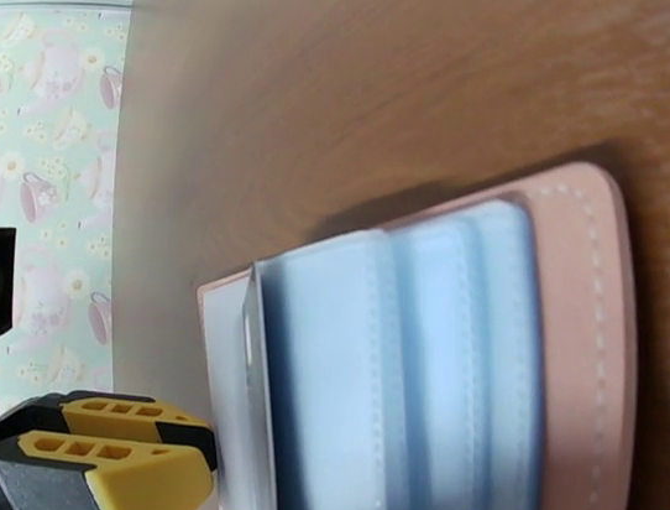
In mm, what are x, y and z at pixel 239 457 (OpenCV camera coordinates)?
(-27, 57, 140)

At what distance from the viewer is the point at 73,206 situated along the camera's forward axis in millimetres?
617

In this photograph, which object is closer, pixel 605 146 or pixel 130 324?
pixel 605 146

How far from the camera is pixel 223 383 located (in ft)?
0.51

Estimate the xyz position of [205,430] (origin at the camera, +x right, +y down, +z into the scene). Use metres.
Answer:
(-0.042, 0.057, 0.162)

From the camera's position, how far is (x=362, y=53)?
4.25 inches

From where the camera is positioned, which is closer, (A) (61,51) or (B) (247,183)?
(B) (247,183)

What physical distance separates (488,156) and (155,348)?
293mm

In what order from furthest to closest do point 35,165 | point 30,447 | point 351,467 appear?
1. point 35,165
2. point 30,447
3. point 351,467

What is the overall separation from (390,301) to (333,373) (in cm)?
2.0

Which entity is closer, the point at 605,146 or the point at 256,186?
the point at 605,146

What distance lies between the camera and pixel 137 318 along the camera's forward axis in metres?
0.39

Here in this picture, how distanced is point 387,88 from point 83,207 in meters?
0.62

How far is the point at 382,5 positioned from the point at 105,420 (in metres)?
0.15

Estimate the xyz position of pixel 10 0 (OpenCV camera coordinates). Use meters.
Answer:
(-0.445, -0.384, 0.558)

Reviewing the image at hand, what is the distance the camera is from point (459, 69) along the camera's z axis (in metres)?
0.08

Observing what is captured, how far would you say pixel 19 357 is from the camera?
57.2 centimetres

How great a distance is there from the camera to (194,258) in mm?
225

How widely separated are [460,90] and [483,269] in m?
0.03

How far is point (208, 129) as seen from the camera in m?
0.21

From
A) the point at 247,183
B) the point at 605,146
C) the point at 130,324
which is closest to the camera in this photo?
the point at 605,146

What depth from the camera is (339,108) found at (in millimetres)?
117

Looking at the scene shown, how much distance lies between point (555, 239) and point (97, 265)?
657 millimetres
